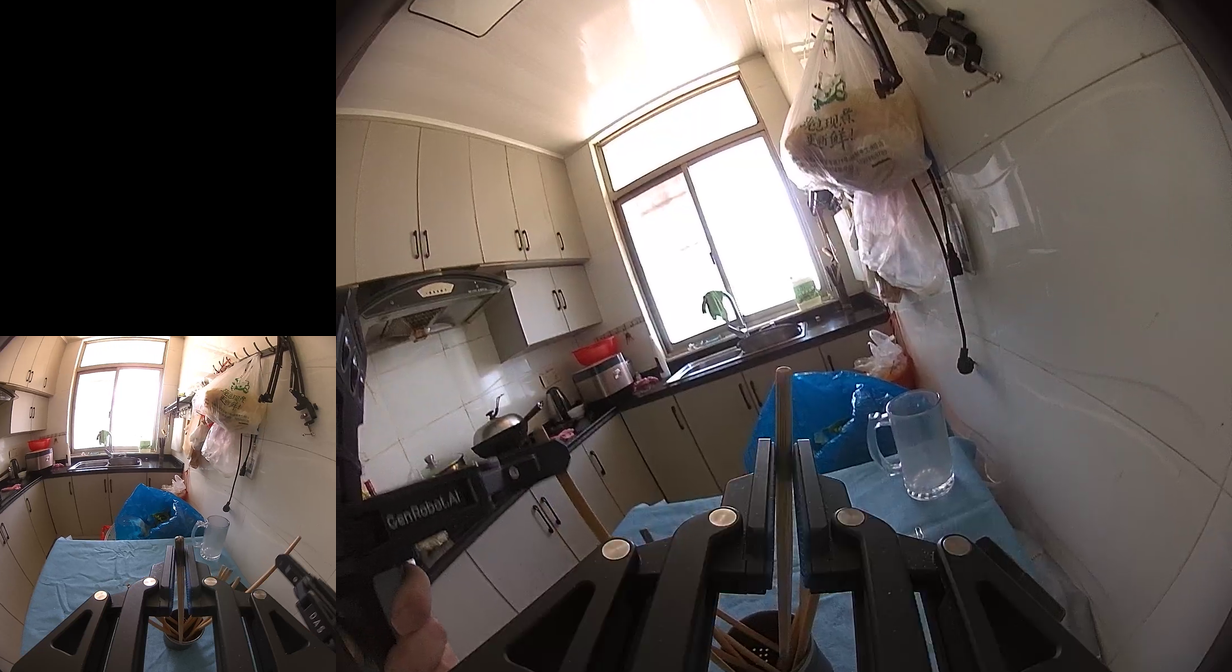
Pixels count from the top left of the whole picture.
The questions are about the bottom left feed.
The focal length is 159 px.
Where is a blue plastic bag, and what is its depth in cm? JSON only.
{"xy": [153, 517], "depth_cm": 90.0}
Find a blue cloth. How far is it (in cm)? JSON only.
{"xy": [91, 569], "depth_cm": 44.2}
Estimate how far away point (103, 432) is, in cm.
142.7
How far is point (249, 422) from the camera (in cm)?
45.9
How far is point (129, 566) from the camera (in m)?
0.491
